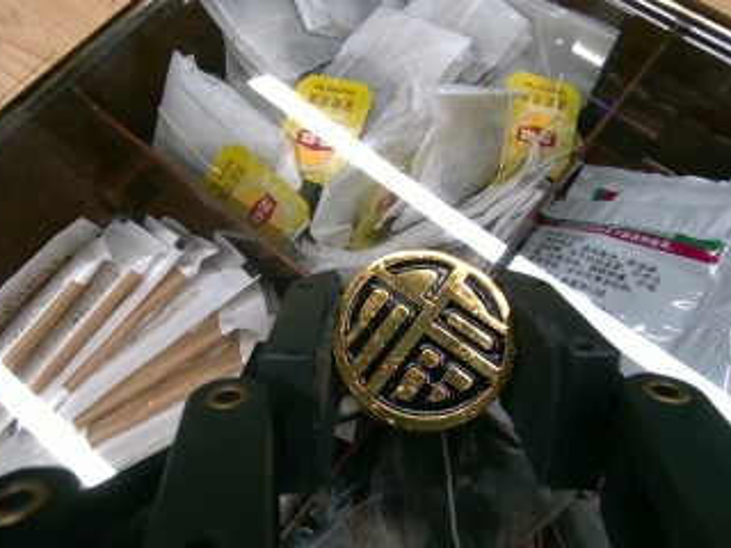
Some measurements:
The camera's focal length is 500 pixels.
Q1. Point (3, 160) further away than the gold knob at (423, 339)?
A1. yes

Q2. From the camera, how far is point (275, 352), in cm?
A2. approx. 7.1cm

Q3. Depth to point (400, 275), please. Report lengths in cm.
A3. approx. 8.9cm

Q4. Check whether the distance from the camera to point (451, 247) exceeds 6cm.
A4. yes

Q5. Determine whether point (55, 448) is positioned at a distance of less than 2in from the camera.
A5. no

